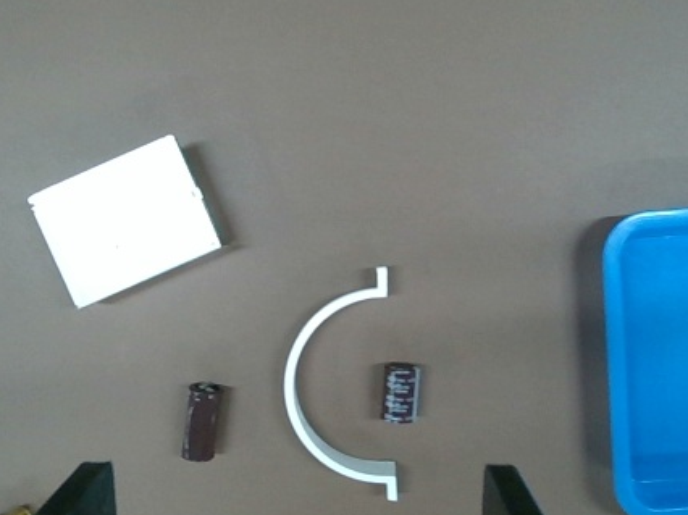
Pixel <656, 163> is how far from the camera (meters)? Roughly 0.535 meters.
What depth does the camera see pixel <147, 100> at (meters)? Roughly 0.536 meters from the viewpoint.
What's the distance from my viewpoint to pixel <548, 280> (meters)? Approximately 0.542 meters.
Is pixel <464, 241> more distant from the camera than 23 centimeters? Yes
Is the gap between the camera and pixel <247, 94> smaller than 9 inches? No
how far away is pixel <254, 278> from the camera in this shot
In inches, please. The camera is 21.4 inches from pixel <254, 278>.
